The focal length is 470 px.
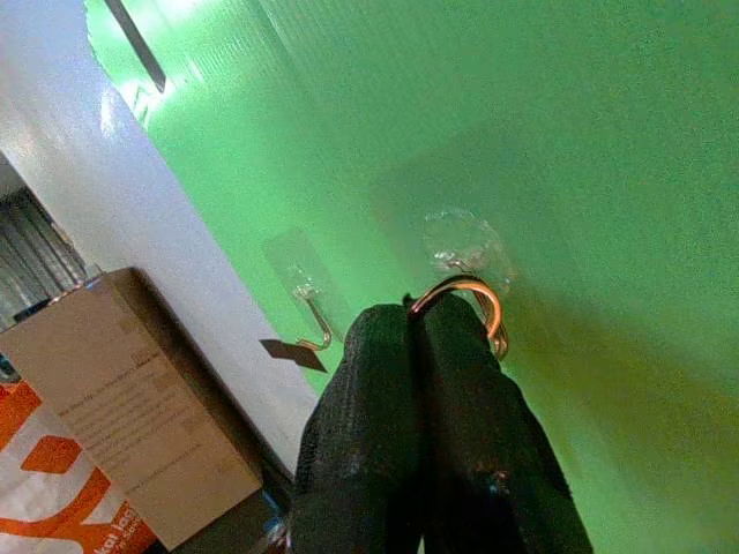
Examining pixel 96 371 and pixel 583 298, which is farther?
pixel 96 371

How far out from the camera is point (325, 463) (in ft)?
0.197

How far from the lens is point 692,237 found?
0.062 metres

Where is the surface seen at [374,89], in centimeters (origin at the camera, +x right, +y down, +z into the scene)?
(0.1, -3.6, 9.1)

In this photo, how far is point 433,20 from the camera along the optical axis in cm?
7.3

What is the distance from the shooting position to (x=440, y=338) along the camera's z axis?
0.272 feet

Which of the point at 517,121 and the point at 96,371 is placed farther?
the point at 96,371

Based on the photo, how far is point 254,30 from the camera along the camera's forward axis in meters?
0.112

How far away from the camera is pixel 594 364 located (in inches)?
3.44

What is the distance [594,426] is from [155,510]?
723mm

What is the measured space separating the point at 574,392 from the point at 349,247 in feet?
0.229

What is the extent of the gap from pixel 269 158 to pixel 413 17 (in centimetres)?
7.8

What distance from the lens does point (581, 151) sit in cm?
6.7

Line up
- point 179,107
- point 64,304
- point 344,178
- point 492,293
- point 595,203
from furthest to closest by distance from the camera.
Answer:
point 64,304
point 179,107
point 344,178
point 492,293
point 595,203

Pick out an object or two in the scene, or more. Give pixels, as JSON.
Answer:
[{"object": "clear hook", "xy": [463, 248]}, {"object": "key ring", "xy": [468, 298]}]

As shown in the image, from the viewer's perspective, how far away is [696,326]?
2.70 inches

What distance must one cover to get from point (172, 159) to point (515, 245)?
197 mm

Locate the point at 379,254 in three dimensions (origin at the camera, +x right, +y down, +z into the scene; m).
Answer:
(0.003, -0.004, 0.123)
